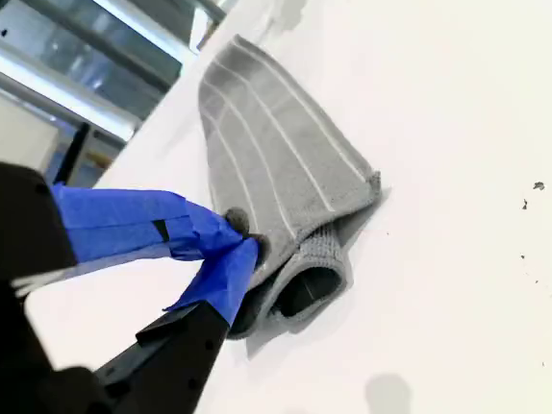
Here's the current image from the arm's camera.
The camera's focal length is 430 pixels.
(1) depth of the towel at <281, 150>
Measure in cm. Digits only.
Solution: 28.7
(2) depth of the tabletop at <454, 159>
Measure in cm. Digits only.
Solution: 19.4
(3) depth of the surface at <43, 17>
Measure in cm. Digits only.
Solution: 214.0
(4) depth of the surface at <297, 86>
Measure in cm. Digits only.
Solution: 33.2
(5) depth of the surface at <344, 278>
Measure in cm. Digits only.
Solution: 21.0
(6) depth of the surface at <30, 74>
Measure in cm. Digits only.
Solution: 202.4
